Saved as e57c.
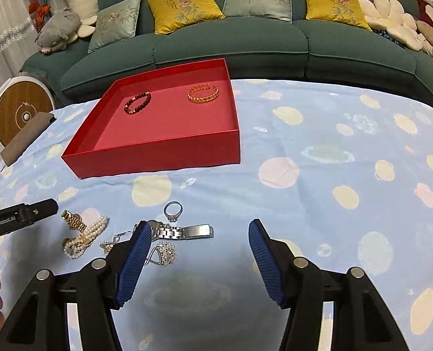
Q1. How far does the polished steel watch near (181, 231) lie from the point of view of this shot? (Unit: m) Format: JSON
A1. {"answer_m": 0.188}

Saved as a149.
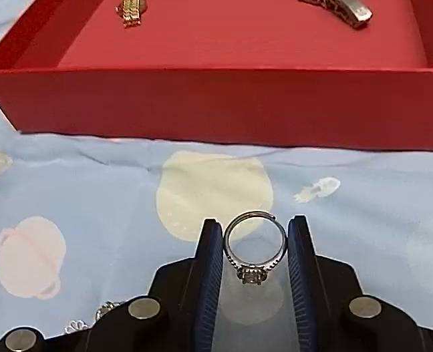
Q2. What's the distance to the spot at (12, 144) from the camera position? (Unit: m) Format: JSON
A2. {"answer_m": 0.224}

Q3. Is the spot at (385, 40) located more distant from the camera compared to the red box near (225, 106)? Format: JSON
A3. {"answer": true}

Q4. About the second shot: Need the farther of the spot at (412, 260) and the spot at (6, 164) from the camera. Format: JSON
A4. {"answer": "spot at (6, 164)"}

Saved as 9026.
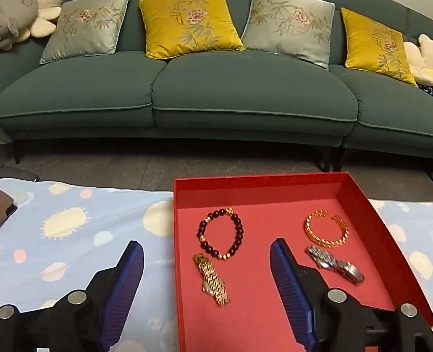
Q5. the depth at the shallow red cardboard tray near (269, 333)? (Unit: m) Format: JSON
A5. {"answer_m": 0.208}

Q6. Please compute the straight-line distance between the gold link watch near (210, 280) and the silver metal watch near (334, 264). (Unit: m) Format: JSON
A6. {"answer_m": 0.139}

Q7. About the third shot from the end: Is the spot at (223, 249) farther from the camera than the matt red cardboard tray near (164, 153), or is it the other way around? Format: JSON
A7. {"answer": "matt red cardboard tray near (164, 153)"}

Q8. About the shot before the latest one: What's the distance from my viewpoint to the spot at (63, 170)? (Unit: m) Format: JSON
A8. {"answer_m": 0.205}

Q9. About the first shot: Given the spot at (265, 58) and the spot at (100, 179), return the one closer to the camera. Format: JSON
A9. {"answer": "spot at (100, 179)"}

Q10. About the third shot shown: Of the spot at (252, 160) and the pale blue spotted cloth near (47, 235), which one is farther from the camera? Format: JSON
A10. {"answer": "spot at (252, 160)"}

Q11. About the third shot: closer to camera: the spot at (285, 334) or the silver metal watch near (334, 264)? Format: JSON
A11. {"answer": "spot at (285, 334)"}

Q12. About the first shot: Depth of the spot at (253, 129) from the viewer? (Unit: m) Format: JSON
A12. {"answer_m": 0.275}

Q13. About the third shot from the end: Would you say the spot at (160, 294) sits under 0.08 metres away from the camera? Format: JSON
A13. {"answer": false}

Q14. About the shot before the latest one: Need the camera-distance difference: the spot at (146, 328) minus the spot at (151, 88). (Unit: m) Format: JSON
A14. {"answer_m": -0.094}

